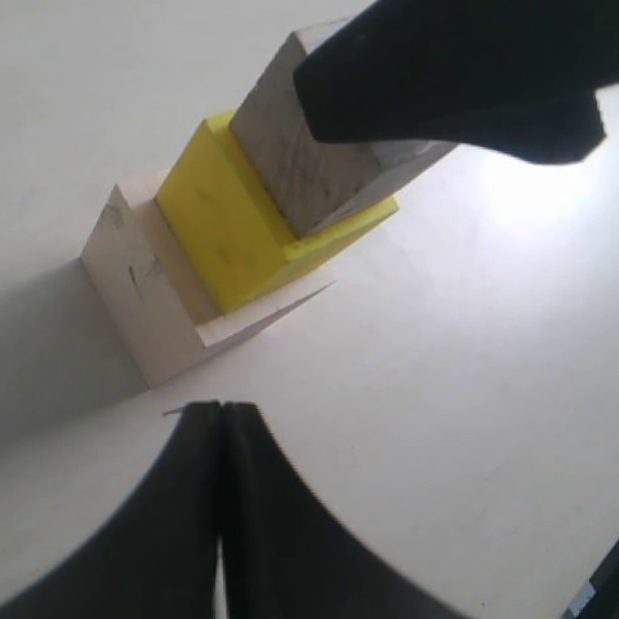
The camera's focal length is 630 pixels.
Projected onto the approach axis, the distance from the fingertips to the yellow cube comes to 12 centimeters.
